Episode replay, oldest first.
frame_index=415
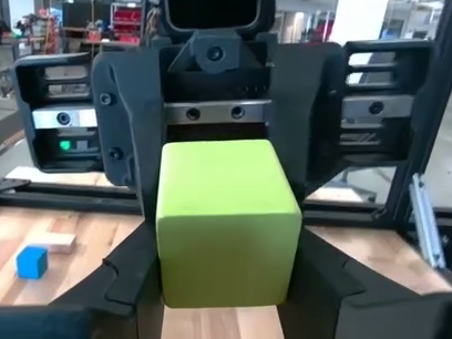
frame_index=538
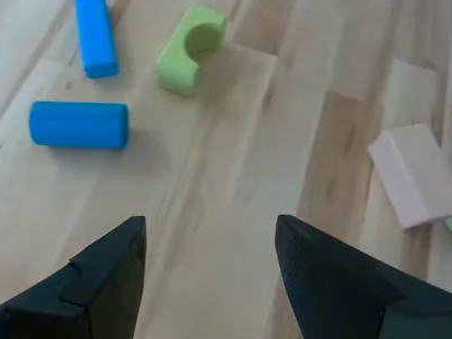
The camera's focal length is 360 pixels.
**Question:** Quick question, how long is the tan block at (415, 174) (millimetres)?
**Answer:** 61mm

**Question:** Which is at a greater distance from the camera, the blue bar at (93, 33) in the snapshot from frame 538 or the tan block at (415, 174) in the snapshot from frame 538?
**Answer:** The blue bar

